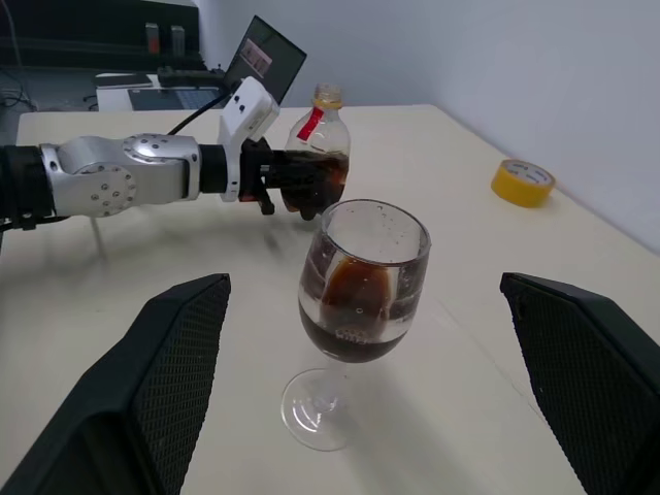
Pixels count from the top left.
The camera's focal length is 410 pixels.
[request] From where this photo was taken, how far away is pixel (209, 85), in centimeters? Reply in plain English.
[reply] Relative to the camera, pixel (209, 85) sits at a depth of 107.2 cm.
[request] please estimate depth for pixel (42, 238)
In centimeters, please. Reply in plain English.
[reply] The estimated depth of pixel (42, 238) from the camera is 40.0 cm.
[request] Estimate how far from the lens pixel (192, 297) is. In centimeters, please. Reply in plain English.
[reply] The distance from the camera to pixel (192, 297) is 7.9 cm.
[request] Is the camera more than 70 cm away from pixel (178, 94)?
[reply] yep
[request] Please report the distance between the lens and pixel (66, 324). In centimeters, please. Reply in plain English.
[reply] Along the camera's viewing axis, pixel (66, 324) is 33.4 cm out.
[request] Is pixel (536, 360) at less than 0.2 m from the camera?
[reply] yep
